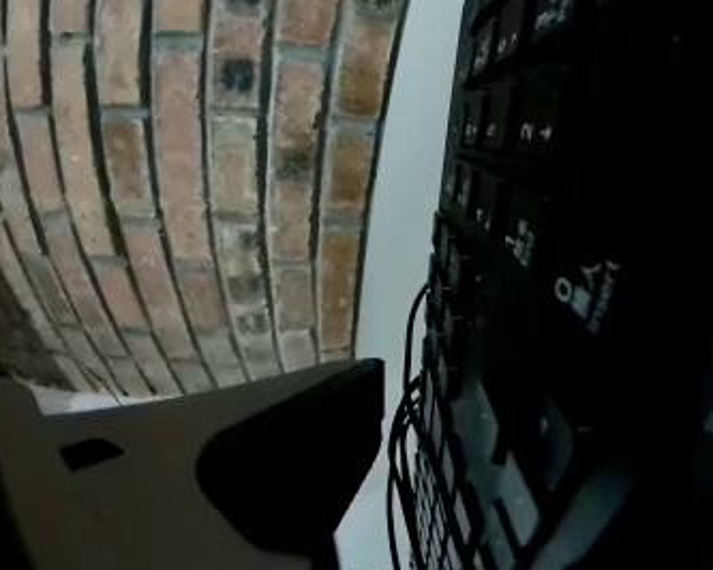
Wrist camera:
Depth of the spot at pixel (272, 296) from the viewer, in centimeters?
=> 53.7
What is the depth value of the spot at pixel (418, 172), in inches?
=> 11.0
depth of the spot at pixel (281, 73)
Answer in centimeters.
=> 32.0
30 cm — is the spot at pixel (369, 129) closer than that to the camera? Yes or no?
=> no
